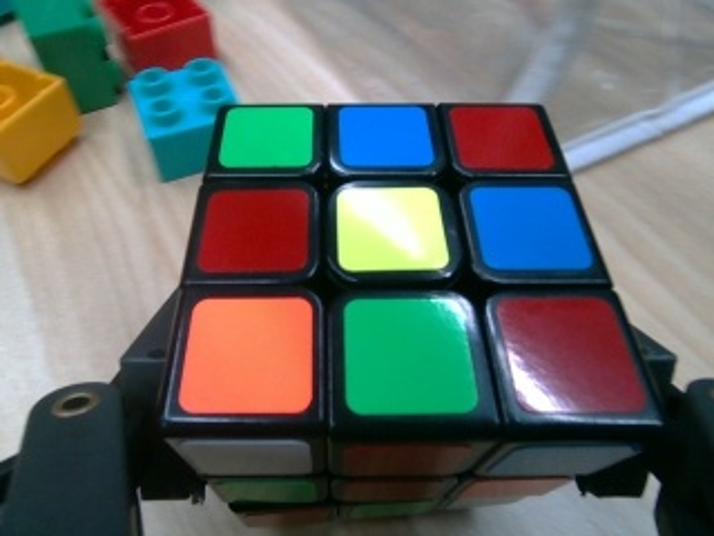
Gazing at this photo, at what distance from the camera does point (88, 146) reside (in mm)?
164

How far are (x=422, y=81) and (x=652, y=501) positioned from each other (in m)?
0.161

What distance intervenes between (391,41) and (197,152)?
4.34 inches

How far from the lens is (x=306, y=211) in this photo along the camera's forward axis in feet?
0.238

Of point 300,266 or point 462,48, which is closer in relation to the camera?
point 300,266

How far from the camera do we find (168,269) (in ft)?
0.453

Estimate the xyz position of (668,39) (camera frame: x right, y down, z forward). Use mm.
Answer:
(144, -106, 232)

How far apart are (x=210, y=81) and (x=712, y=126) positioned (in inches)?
7.55

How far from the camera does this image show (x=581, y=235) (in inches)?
2.82

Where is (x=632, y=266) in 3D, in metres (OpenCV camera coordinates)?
(0.084, 0.000, 0.153)

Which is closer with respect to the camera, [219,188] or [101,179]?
[219,188]

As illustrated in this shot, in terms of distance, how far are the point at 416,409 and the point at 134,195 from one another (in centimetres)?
13.2

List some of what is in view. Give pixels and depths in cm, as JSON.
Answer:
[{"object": "puzzle cube", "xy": [391, 262], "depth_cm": 6.7}]

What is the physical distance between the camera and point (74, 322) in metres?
0.126

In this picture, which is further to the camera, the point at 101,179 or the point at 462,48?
the point at 462,48

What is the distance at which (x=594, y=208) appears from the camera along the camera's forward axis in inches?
6.55

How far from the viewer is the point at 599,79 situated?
20.9 cm

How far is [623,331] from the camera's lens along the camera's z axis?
0.063m
